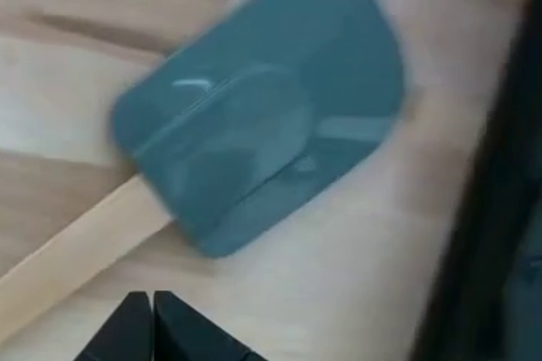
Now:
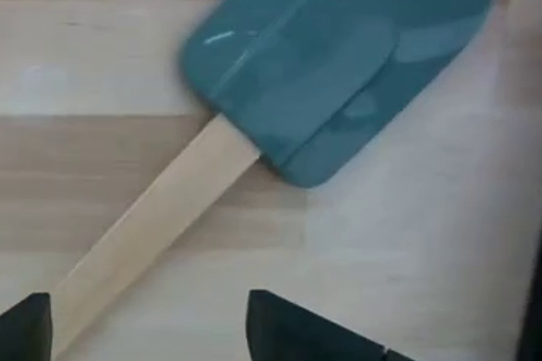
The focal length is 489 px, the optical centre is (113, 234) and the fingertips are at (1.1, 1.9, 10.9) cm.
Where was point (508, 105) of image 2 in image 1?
[401, 210]
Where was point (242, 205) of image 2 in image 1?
[150, 264]
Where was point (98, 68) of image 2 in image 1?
[28, 108]
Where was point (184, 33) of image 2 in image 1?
[118, 91]
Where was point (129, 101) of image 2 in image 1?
[53, 145]
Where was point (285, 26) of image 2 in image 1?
[214, 102]
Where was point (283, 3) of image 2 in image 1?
[215, 82]
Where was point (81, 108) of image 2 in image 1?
[5, 143]
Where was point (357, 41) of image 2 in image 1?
[278, 126]
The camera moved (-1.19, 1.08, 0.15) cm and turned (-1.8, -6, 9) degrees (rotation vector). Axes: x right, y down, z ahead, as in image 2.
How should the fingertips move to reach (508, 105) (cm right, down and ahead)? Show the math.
In image 1: (401, 210)
Lens distortion: small
Corrected for the turn = (401, 210) rotated by (1.8, 6, -9) degrees = (466, 140)
Parallax in x = 466 - 508 = -42 px
Pixels from centre = 466 - 113 = 353 px
Depth = (focal length * move right - pixels from centre * move ahead) / parallax = (489 * (-1.19) - 353 * 0.15) / (-42) = (-581.91 - 52.95) / (-42) = -634.86 / (-42) = 15.1 cm
Right of the camera ~ 12.4 cm
Down from the camera ~ -4.0 cm
From the fingertips = (right, down, depth) - fingertips = (12.4, -4.0, 15.1) - (1.1, 1.9, 10.9) = (11.3, -5.9, 4.2) cm
Between the fingers? no
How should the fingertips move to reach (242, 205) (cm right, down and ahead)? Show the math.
In image 1: (150, 264)
Lens distortion: small
Corrected for the turn = (150, 264) rotated by (1.8, 6, -9) degrees = (205, 239)
Parallax in x = 205 - 242 = -37 px
Pixels from centre = 205 - 113 = 92 px
Depth = (focal length * move right - pixels from centre * move ahead) / parallax = (489 * (-1.19) - 92 * 0.15) / (-37) = (-581.91 - 13.8) / (-37) = -595.71 / (-37) = 16.1 cm
Right of the camera = (x - centre x) * depth / focal length = (242 - 113) * 16.1 / 489 = 4.2 cm
Down from the camera = (y - centre y) * depth / focal length = (205 - 234) * 16.1 / 489 = -1.0 cm
From the fingertips = (right, down, depth) - fingertips = (4.2, -1.0, 16.1) - (1.1, 1.9, 10.9) = (3.1, -2.9, 5.2) cm
Between the fingers? no
